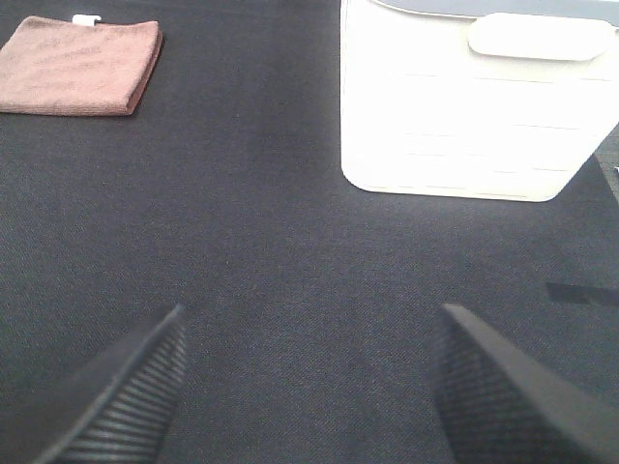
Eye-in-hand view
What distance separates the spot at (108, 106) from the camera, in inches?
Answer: 20.2 in
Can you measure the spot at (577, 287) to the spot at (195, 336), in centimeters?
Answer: 32.0 cm
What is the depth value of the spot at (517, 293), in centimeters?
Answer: 41.0 cm
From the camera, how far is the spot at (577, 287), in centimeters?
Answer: 41.7 cm
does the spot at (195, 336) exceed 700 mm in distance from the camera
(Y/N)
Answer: N
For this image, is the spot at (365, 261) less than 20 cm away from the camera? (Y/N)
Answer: N
